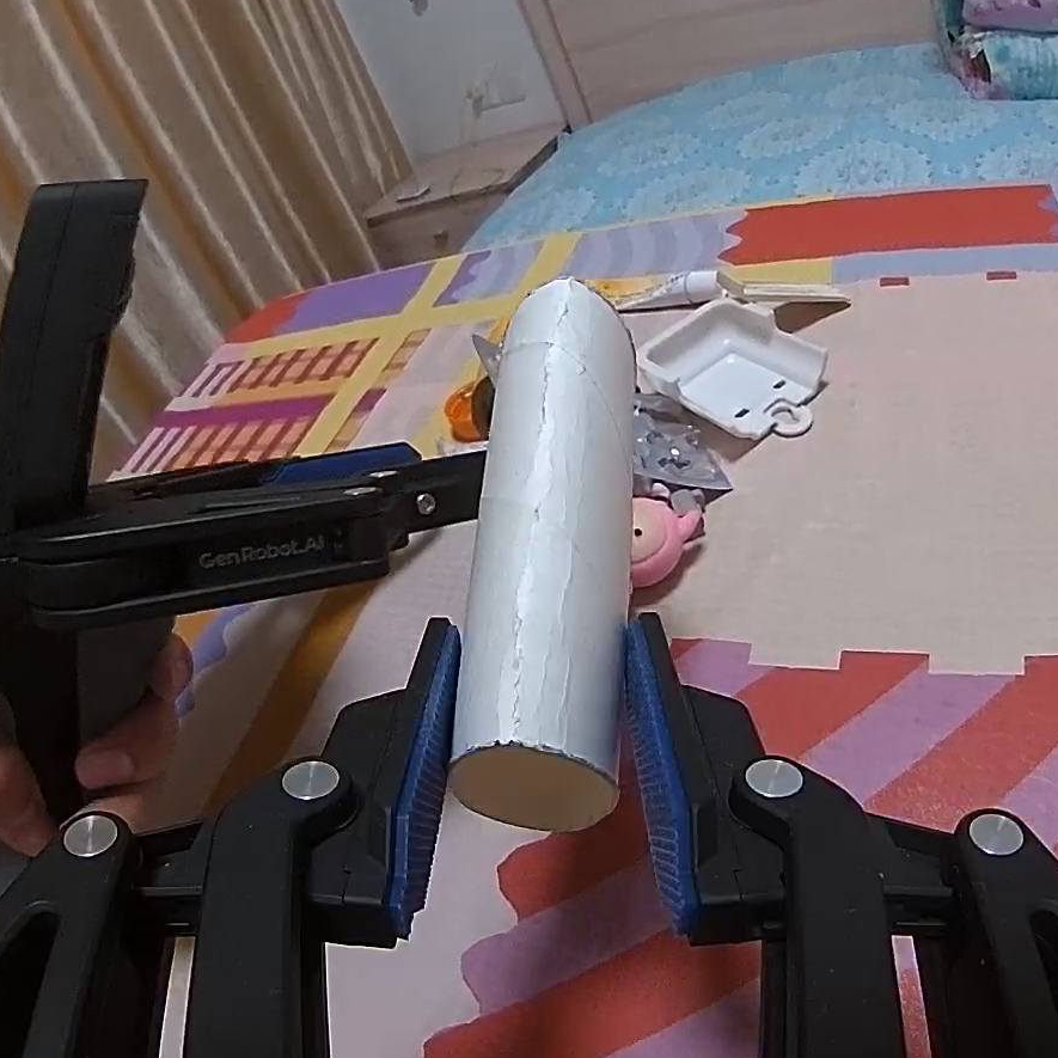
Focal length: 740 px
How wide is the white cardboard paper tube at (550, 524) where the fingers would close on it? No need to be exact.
26 millimeters

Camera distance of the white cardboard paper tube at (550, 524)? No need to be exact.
119 millimeters

